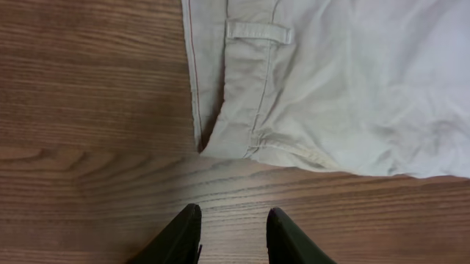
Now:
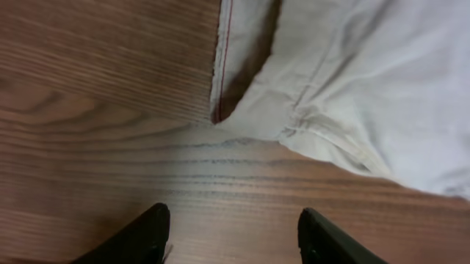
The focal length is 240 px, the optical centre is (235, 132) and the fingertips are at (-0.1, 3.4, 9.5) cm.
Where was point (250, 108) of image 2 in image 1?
[220, 138]
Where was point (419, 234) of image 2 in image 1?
[390, 213]
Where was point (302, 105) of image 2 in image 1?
[258, 129]
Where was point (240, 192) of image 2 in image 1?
[233, 204]
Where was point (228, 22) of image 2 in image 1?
[195, 83]
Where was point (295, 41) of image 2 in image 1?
[239, 89]
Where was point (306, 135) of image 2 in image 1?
[268, 149]
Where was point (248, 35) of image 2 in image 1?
[211, 89]
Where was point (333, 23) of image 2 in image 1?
[263, 72]
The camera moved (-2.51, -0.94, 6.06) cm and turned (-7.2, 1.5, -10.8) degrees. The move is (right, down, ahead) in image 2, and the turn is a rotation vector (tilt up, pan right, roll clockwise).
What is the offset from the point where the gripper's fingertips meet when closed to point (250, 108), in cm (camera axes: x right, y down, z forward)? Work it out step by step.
Same point in image 1: (220, 138)
Lens distortion: small
Corrected for the turn = (220, 138) rotated by (7.2, -1.5, 10.8) degrees = (216, 104)
Parallax in x = 216 − 250 = -34 px
Pixels from centre = 216 − 235 = -19 px
Depth = (focal length × move right − pixels from centre × move ahead) / parallax = (240 × (-2.51) − (-19) × 6.06) / (-34) = (-602.4 − (-115.14)) / (-34) = -487.26 / (-34) = 14.3 cm
Right of the camera = (x − centre x) × depth / focal length = (250 − 235) × 14.3 / 240 = 0.9 cm
Down from the camera = (y − centre y) × depth / focal length = (108 − 132) × 14.3 / 240 = -1.4 cm
Offset = (right, down, depth) − fingertips = (0.9, -1.4, 14.3) − (-0.1, 3.4, 9.5) = (1.0, -4.8, 4.8) cm
Between the fingers? no
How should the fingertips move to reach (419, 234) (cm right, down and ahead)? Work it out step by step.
Same point in image 1: (390, 213)
Lens distortion: small
Corrected for the turn = (390, 213) rotated by (7.2, -1.5, 10.8) degrees = (361, 205)
Parallax in x = 361 − 419 = -58 px
Pixels from centre = 361 − 235 = 126 px
Depth = (focal length × move right − pixels from centre × move ahead) / parallax = (240 × (-2.51) − 126 × 6.06) / (-58) = (-602.4 − 763.56) / (-58) = -1365.96 / (-58) = 23.6 cm
Right of the camera ≈ 18.4 cm
Down from the camera ≈ 10.2 cm
Offset = (right, down, depth) − fingertips = (18.4, 10.2, 23.6) − (-0.1, 3.4, 9.5) = (18.5, 6.8, 14.1) cm
Between the fingers? no
